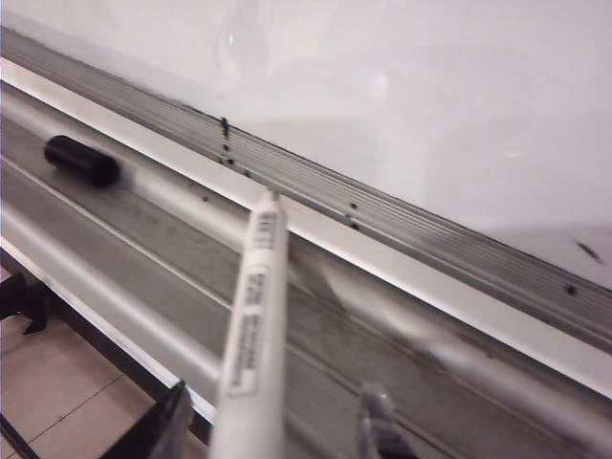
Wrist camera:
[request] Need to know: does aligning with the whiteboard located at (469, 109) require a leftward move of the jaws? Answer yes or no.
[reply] no
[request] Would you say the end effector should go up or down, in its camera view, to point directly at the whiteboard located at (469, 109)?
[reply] up
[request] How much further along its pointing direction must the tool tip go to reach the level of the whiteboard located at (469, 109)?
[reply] 2.4 inches
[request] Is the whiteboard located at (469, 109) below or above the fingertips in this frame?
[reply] above
